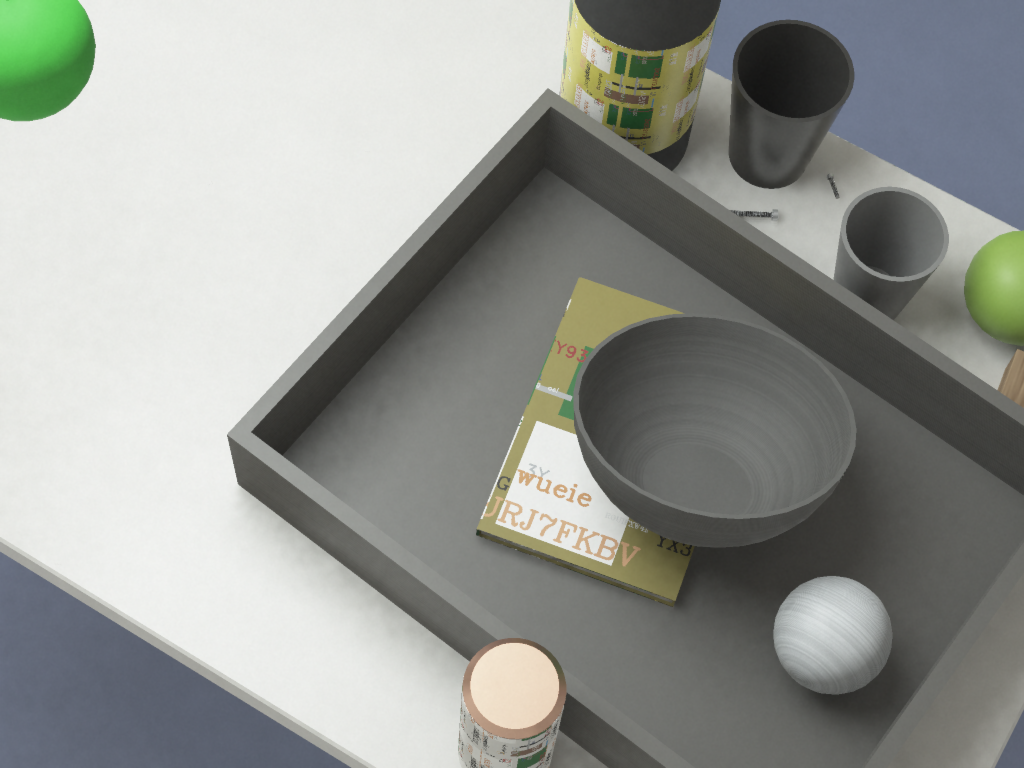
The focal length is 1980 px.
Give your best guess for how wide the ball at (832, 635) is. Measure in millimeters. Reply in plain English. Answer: The real width of the ball at (832, 635) is roughly 65 mm.
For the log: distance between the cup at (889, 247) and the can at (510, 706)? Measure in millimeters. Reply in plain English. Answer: From the cup at (889, 247) to the can at (510, 706) it is 422 mm.
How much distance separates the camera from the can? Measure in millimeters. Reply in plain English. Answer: The camera's distance to the can comes out to 1000 mm.
